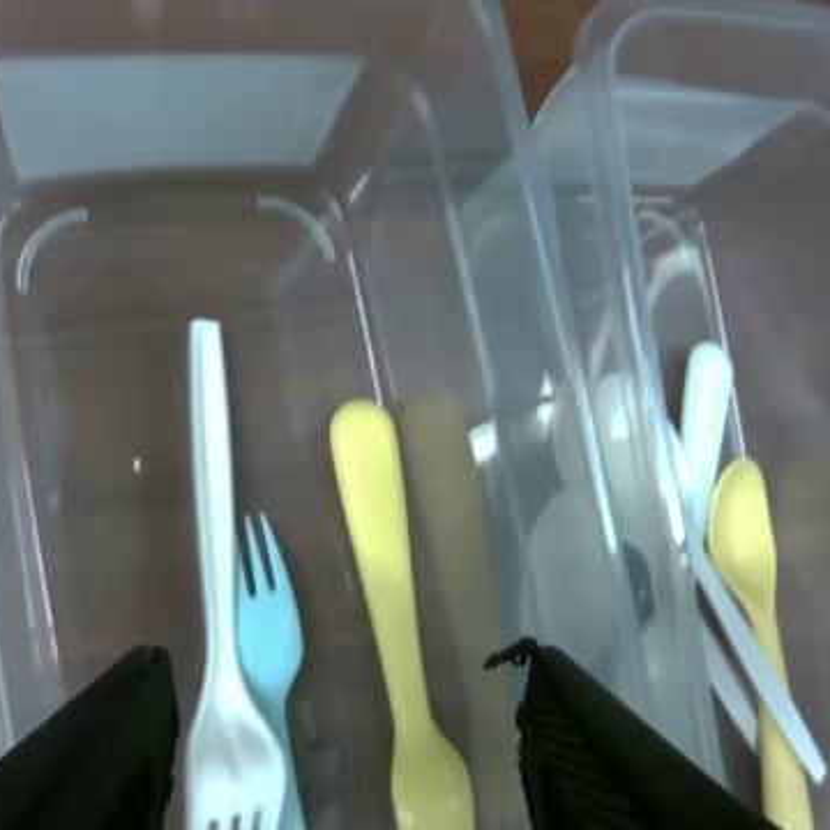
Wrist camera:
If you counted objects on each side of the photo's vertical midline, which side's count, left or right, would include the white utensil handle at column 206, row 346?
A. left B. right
A.
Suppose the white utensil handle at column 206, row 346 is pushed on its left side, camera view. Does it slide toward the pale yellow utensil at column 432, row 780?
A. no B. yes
B.
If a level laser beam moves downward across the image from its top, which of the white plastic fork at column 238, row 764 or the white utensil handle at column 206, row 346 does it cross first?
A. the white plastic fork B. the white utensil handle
B.
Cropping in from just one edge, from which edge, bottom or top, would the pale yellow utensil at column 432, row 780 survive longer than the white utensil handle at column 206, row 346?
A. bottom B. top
B.
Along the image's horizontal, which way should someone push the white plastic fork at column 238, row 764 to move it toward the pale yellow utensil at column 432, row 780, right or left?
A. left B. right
B.
